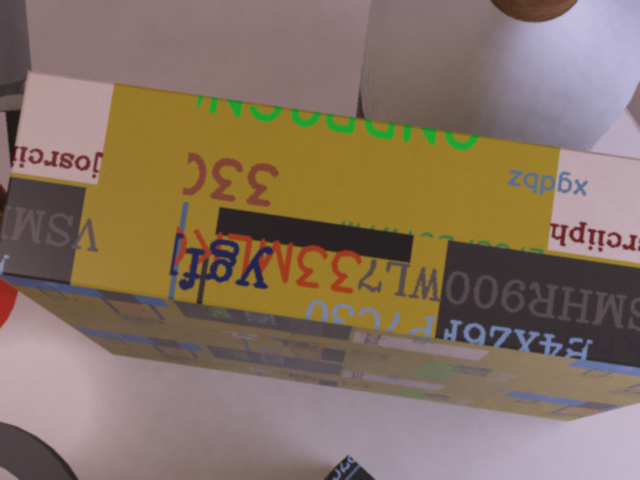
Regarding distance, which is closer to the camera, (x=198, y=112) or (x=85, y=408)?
(x=198, y=112)

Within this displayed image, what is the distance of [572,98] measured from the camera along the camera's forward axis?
50.7 centimetres

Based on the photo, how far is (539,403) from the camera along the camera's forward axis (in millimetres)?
660

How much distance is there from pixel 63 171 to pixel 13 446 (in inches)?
11.01

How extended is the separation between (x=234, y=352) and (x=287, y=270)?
16.7 cm

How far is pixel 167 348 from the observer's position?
0.660 metres

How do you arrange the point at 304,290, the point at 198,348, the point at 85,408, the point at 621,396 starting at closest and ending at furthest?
1. the point at 304,290
2. the point at 621,396
3. the point at 198,348
4. the point at 85,408

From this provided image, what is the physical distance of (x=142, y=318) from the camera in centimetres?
54.0

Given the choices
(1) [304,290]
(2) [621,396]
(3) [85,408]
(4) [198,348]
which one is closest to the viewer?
(1) [304,290]

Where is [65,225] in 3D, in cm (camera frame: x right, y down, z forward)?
(-7.0, -0.4, 46.8)

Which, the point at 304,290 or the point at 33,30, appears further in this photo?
the point at 33,30

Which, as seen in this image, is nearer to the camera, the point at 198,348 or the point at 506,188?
the point at 506,188

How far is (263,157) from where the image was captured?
0.471 metres

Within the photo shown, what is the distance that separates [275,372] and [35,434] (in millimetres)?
117

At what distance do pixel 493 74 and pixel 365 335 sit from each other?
0.277 feet

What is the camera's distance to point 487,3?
47.4cm

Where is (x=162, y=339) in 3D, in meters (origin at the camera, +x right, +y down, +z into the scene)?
(-0.057, 0.036, 0.617)

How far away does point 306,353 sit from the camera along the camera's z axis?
1.914 ft

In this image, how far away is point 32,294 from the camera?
512 millimetres

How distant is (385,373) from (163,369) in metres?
0.159

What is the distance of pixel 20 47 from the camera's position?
1.867ft

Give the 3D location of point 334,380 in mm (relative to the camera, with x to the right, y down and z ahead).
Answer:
(6, 58, 704)

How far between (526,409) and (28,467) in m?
0.211
